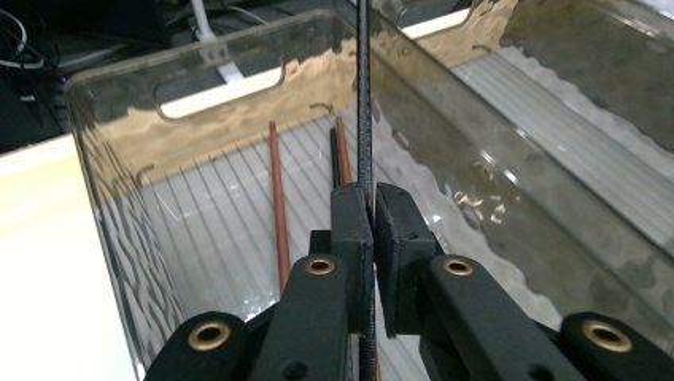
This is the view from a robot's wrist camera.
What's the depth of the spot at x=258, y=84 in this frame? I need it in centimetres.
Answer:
23.5 centimetres
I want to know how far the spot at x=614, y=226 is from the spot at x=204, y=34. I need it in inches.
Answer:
61.0 inches
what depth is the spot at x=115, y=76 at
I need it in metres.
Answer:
0.181 metres
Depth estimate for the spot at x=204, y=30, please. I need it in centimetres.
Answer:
138.3 centimetres
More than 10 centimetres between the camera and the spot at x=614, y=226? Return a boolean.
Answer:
true
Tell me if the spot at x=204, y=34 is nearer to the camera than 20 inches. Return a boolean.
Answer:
false
